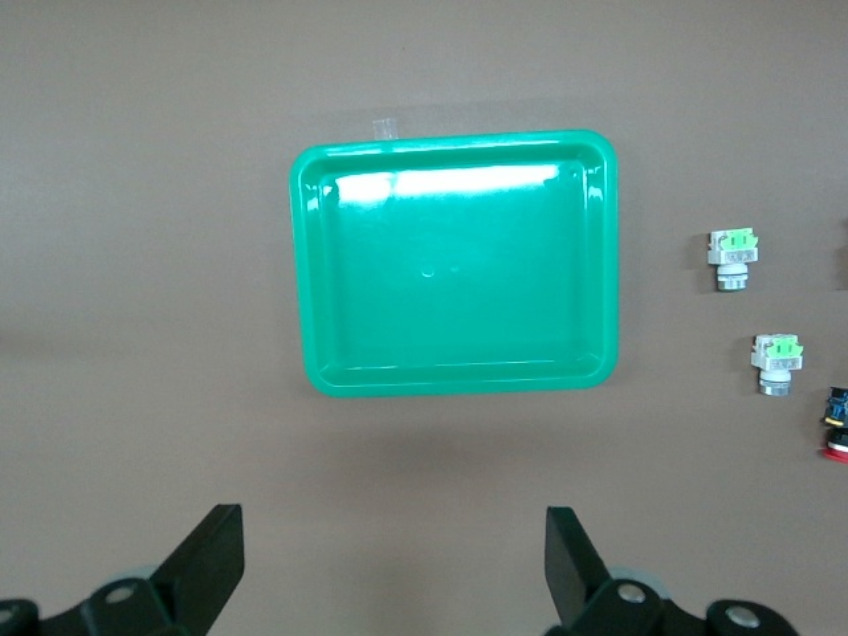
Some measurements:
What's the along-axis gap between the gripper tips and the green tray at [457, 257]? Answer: That'd be 15.8 inches.
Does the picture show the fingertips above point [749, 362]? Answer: No.
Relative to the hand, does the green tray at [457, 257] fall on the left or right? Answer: Right, as far as I can tell.
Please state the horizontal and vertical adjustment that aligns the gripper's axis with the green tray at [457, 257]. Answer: Move 1.6 inches to the right and 3.9 inches up.
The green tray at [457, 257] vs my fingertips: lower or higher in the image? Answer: The green tray at [457, 257] is higher in the image.
